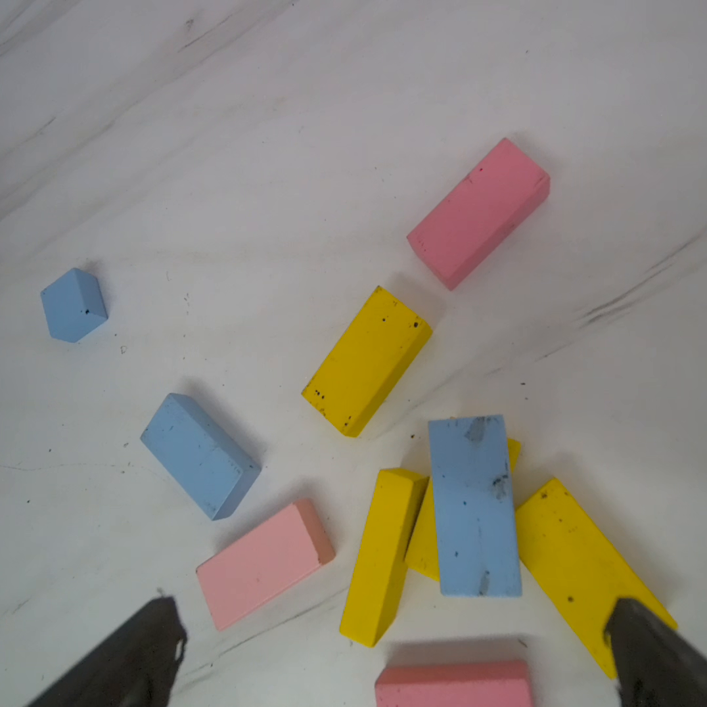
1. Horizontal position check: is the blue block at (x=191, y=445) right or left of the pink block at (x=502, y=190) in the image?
left
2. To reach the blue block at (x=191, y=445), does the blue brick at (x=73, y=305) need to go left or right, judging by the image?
right
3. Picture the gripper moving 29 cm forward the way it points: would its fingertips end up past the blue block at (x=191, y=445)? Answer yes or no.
Yes.
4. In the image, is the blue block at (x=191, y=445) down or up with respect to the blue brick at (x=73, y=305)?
down
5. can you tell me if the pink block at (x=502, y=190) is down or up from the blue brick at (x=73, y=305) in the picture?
up
